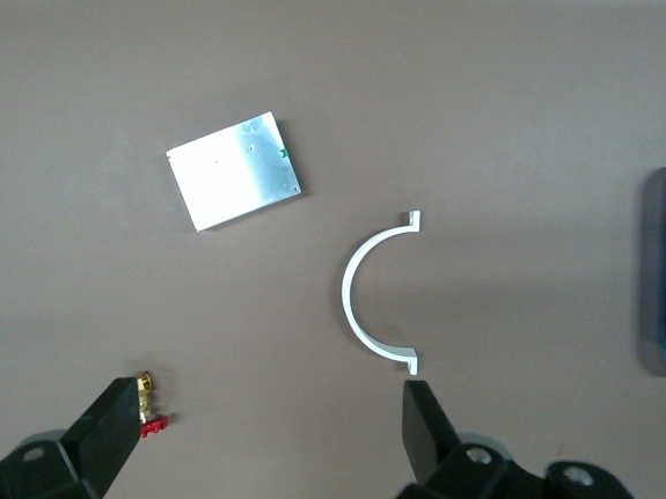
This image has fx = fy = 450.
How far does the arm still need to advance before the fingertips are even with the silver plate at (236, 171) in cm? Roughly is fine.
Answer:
roughly 36 centimetres
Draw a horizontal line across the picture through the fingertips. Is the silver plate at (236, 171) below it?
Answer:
no
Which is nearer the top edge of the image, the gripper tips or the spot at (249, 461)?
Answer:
the gripper tips
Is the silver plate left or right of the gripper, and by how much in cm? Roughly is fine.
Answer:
left: 6 centimetres
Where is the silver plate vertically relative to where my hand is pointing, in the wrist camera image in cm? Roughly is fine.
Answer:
up: 10 centimetres
